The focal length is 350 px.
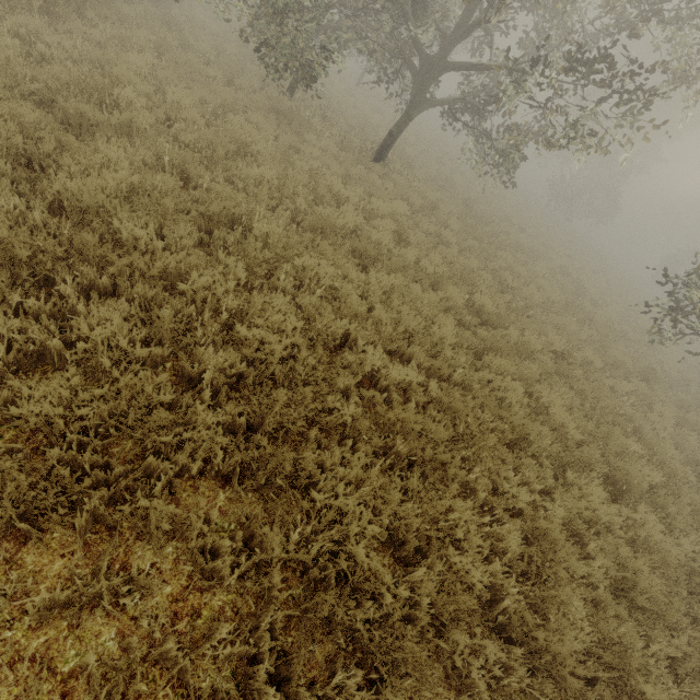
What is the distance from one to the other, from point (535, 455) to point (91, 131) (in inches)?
341

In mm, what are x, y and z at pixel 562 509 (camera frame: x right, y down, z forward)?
(2768, 2071, 4555)

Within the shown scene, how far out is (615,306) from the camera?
57.6 feet

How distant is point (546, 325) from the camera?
34.0ft

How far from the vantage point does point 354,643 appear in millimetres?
2859

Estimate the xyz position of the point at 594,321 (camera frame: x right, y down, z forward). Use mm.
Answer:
(9243, -1096, 13234)

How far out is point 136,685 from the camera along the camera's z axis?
2.09m

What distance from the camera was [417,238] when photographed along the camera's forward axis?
9.12m

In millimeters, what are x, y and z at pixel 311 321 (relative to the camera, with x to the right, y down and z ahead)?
(-528, -394, 4762)

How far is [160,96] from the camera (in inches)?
289

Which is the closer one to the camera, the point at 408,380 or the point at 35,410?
the point at 35,410

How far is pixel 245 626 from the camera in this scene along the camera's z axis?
8.49 feet

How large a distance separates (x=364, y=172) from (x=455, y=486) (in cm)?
1036

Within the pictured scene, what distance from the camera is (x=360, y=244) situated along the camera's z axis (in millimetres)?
6805

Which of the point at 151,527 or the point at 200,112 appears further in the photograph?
the point at 200,112

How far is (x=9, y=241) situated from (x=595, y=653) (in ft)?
22.3

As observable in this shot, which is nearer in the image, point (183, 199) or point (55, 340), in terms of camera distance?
point (55, 340)

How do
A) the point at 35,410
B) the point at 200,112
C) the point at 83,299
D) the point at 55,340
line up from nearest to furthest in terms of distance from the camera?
the point at 35,410 < the point at 55,340 < the point at 83,299 < the point at 200,112

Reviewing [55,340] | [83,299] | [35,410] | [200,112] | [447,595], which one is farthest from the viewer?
[200,112]

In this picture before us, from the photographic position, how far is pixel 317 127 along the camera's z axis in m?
11.6
